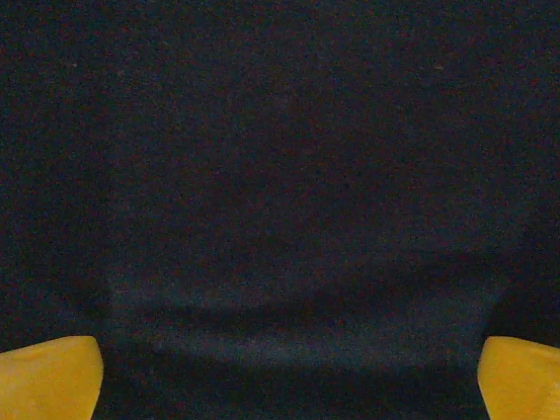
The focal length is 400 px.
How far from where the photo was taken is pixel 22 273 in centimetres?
10.7

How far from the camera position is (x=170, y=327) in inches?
4.18

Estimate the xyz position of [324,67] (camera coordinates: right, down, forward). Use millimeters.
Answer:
(11, -34, 94)

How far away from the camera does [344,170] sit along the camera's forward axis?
98 millimetres

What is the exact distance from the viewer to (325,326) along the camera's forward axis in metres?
0.103

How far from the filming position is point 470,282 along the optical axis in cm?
9.9

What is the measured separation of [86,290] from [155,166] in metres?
0.040

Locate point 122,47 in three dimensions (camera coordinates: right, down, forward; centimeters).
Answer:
(-3.9, -4.0, 9.7)

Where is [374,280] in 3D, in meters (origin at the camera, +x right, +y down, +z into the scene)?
(0.024, 0.018, 0.100)

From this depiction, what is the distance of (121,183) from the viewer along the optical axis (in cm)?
10.2

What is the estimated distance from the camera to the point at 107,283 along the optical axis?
0.346ft

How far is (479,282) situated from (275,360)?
5.6 centimetres

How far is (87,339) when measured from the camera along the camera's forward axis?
3.52 inches

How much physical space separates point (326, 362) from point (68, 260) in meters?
0.074

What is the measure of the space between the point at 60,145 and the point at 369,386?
103 mm

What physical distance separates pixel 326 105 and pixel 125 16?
5.3 cm

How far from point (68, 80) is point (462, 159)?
0.326ft

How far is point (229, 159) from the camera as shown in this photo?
99 mm
